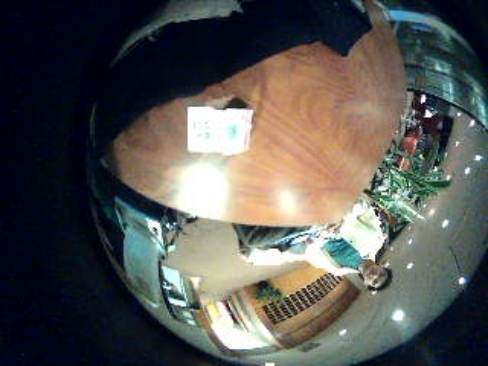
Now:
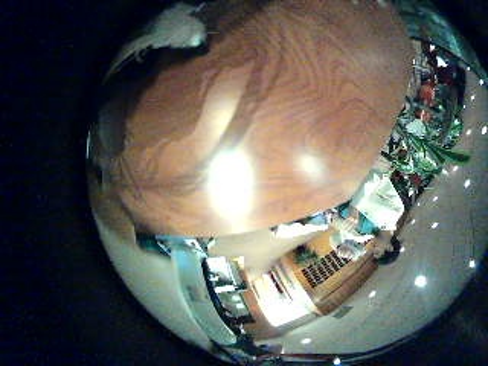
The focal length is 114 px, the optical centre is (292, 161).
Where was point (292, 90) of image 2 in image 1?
[342, 84]
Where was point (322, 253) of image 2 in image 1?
[286, 292]
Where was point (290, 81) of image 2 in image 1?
[343, 78]
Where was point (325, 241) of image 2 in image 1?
[293, 279]
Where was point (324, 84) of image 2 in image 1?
[357, 92]
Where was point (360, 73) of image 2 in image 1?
[374, 97]
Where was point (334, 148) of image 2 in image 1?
[350, 147]
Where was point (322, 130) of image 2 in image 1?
[349, 124]
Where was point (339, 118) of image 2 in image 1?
[359, 121]
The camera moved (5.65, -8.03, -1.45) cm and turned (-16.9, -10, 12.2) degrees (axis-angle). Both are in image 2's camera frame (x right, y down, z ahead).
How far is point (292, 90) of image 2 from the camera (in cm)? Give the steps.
Match in image 1: (342, 84)
Lens distortion: too large to triangulate
Depth by eye: about 9.1 cm
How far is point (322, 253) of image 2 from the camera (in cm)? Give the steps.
Match in image 1: (286, 292)
Lens distortion: too large to triangulate
Depth by eye: about 367.2 cm
